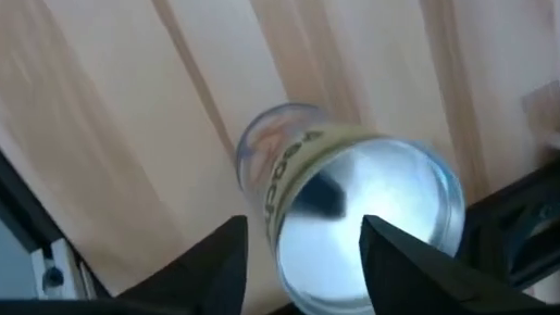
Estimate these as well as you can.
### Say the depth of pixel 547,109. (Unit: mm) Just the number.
244

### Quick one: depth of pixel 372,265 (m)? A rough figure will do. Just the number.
0.10

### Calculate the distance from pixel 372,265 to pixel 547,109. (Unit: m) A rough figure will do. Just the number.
0.22

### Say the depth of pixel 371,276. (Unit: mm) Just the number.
96

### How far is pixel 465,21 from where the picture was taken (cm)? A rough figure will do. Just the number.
21

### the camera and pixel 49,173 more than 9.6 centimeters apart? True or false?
True

